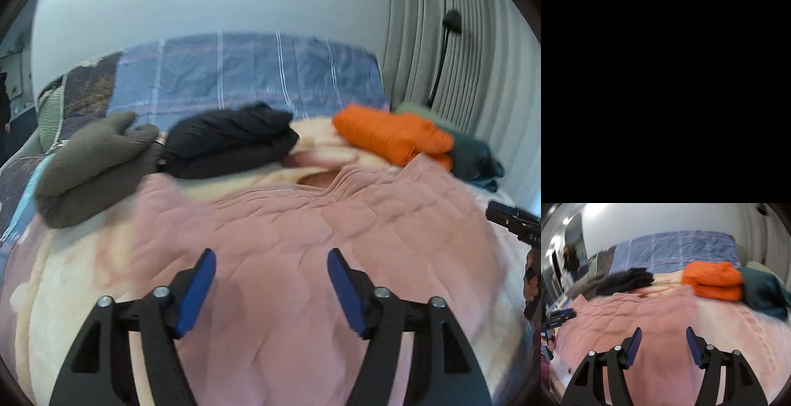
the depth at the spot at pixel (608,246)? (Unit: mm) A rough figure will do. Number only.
1152

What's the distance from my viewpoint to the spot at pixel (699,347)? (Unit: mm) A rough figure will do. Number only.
77

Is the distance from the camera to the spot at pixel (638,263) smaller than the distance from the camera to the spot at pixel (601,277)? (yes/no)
no

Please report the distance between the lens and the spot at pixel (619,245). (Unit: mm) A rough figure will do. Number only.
1039

